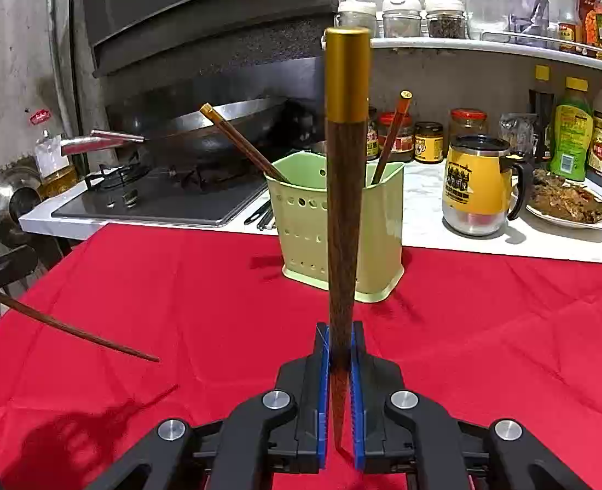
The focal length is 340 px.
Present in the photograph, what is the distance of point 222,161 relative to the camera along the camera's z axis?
0.706 meters

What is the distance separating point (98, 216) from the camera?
2.373 ft

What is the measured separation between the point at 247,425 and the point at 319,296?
0.312m

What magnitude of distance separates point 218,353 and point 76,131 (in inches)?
53.47

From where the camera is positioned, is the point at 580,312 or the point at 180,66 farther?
the point at 180,66

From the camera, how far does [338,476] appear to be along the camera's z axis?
0.201m

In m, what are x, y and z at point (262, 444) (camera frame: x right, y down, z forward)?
(-0.010, 0.045, 0.067)

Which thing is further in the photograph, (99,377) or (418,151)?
(418,151)

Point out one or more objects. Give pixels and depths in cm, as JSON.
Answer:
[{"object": "yellow mug", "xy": [475, 182], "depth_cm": 39.6}, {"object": "pale green slotted holder", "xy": [304, 231], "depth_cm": 36.7}, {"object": "gold-capped chopstick", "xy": [346, 182], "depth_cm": 6.3}]

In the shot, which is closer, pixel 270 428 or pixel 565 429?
pixel 270 428

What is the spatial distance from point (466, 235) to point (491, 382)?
0.859 ft

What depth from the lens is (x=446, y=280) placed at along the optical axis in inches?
14.49

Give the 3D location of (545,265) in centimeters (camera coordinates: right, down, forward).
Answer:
(31.5, 2.5, 35.4)

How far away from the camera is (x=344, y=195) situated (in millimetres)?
65

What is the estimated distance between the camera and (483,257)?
0.394 meters

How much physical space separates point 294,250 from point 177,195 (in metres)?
0.435

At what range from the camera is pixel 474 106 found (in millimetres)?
665

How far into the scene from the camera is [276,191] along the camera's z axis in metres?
0.359
